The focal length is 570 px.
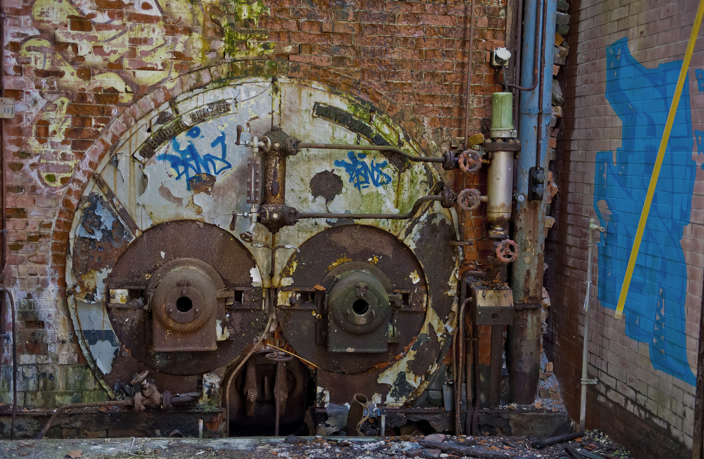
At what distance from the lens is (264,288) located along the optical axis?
391 cm

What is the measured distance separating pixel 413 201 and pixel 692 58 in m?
1.81

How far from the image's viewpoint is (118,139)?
3.70 m

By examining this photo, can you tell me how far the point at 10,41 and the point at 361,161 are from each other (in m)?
2.34

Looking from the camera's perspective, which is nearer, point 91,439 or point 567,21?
point 91,439

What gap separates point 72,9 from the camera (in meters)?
3.63

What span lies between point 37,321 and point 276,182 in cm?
184

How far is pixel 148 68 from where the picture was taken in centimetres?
372

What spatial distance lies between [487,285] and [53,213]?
2925 mm

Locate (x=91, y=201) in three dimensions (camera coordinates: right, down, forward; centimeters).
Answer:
(-168, -18, 370)

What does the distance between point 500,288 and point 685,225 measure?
1216 mm

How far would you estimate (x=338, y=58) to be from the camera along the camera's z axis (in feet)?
12.6

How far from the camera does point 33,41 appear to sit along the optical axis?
3623 mm

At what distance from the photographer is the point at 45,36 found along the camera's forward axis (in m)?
3.63

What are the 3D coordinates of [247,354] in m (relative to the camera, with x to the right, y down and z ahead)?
(-0.72, 0.86, 3.94)

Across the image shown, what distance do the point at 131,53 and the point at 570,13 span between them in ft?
10.3

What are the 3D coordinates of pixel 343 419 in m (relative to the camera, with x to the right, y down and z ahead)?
(-0.06, 1.32, 4.00)

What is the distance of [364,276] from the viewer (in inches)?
151

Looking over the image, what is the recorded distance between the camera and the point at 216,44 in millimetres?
3750
